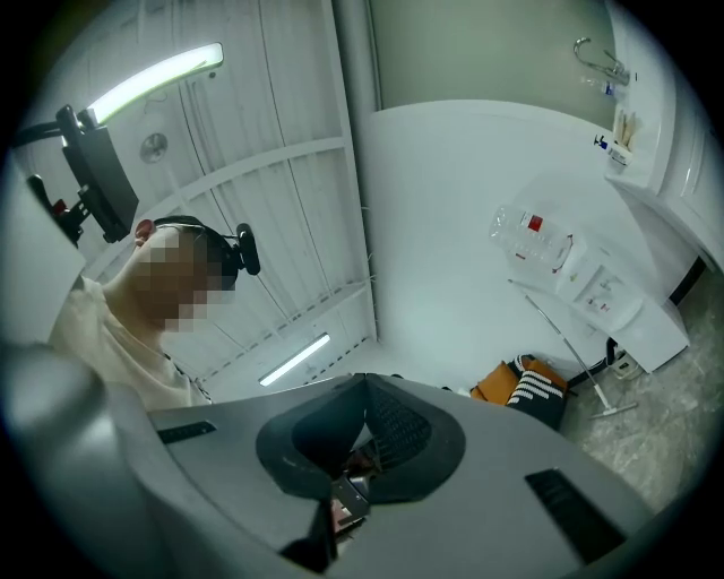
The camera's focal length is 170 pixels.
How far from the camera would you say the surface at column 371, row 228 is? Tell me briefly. 2.09m.
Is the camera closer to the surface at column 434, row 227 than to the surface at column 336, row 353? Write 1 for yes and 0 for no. 1
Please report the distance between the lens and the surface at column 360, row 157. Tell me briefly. The surface at column 360, row 157 sits about 1.52m away.
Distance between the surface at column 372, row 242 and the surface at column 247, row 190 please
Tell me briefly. Somewhere around 1.56m.
